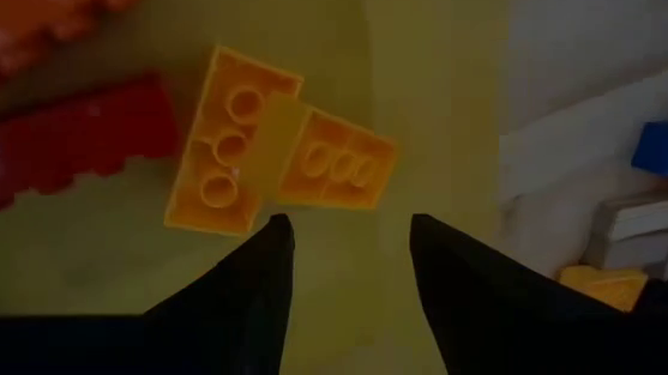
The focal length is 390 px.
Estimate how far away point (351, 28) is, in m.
0.16
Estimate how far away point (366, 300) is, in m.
0.22
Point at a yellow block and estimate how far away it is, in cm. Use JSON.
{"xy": [318, 163], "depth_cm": 13.4}
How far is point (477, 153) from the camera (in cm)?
21.7
